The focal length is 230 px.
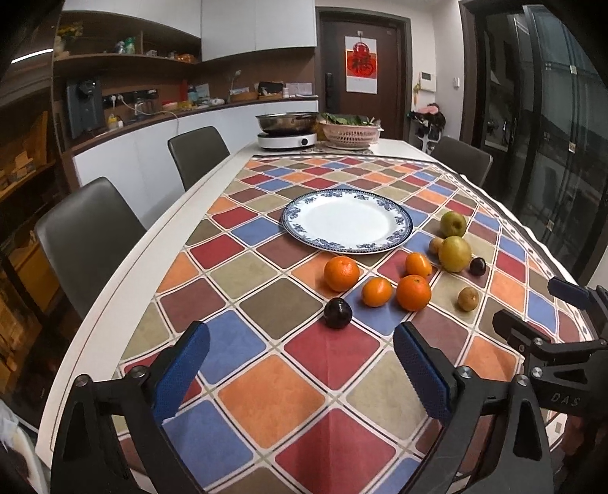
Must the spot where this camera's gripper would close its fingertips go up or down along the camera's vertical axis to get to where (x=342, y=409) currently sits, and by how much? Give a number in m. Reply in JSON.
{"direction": "down", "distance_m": 0.087}

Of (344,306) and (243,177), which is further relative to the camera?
(243,177)

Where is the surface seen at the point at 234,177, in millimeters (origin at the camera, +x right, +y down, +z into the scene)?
(-188, -229, 613)

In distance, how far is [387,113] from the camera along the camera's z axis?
2063 mm

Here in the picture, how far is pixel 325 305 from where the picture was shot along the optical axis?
0.750 feet

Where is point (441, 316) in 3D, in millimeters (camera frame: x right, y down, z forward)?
(158, 66, 224)

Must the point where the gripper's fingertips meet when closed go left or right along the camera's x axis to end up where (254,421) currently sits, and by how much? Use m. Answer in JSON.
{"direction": "left", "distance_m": 0.038}

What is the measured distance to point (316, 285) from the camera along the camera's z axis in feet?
0.900

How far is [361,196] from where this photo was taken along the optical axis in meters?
0.450

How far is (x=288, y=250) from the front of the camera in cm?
33.0

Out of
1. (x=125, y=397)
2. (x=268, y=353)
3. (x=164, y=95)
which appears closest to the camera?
(x=125, y=397)

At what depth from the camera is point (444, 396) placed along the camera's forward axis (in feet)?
0.186

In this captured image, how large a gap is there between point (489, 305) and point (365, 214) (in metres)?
0.260

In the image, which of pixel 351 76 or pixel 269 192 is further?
pixel 351 76

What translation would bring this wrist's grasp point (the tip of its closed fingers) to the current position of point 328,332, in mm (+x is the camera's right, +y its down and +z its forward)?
(27, 38, 91)

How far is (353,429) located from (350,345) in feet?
0.270

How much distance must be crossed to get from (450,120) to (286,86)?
1.584m

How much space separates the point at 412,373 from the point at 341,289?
168 mm

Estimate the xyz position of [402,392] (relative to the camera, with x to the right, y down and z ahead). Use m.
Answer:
(0.087, 0.116, 0.164)

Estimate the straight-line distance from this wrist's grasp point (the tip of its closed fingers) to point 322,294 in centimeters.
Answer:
13.5

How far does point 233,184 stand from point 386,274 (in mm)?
448

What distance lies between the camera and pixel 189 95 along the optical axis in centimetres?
174.2

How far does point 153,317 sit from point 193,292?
0.061 m

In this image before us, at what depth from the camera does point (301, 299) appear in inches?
10.16

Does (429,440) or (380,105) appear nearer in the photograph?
(429,440)

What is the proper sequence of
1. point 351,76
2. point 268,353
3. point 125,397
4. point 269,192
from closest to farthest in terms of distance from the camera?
point 125,397, point 268,353, point 269,192, point 351,76

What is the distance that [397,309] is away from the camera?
0.782 ft
